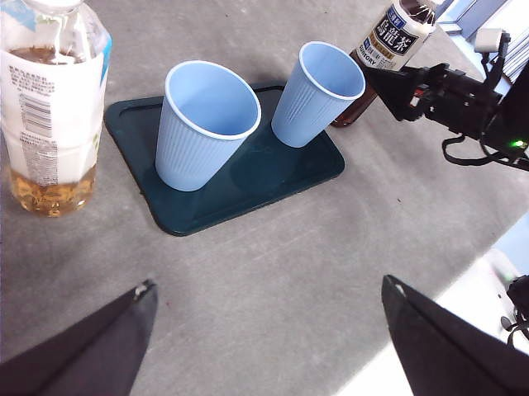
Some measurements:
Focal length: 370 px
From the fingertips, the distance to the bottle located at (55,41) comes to 7 in.
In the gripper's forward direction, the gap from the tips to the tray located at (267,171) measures 13 in.
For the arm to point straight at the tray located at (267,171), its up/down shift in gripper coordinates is 2 in down.
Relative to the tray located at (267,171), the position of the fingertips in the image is lower.
